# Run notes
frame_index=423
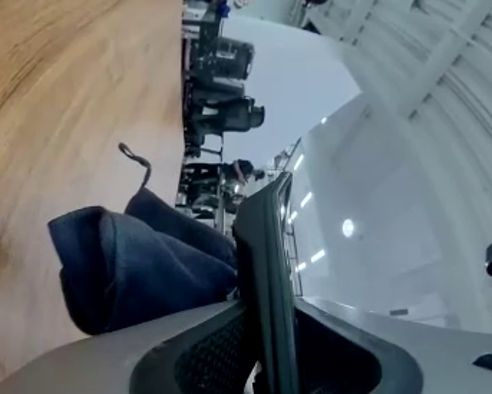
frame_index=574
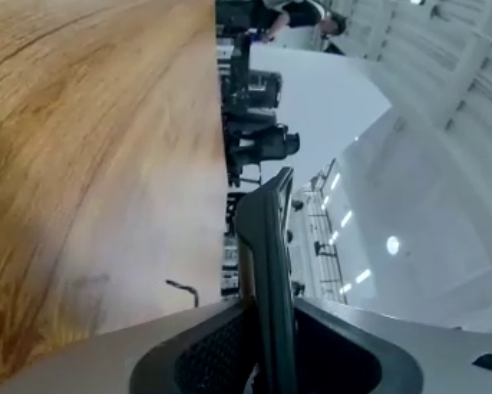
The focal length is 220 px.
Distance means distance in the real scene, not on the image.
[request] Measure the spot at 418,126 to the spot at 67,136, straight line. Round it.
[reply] 9 feet.
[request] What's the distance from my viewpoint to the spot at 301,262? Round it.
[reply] 20 feet.
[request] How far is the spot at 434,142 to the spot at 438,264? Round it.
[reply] 13 feet.
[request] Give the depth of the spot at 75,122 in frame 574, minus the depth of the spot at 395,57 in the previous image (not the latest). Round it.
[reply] -6 feet.
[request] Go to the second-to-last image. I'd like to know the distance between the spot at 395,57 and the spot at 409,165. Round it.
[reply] 5 feet.
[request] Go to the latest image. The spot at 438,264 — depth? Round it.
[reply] 13 feet.
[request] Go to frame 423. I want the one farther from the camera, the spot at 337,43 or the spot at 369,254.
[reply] The spot at 369,254.
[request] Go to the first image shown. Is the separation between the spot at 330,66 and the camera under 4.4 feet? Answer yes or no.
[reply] No.
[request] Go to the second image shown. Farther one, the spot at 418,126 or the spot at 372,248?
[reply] The spot at 372,248.
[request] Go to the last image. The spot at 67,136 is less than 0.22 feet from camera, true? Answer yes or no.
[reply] No.
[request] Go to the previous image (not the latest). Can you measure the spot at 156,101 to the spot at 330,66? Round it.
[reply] 12 feet.
